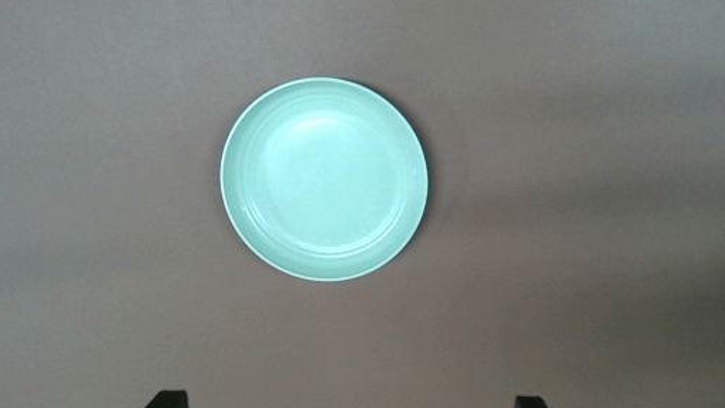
The green plate is roughly 0.200 m across.
From where the picture was taken, the green plate is about 0.550 m away.
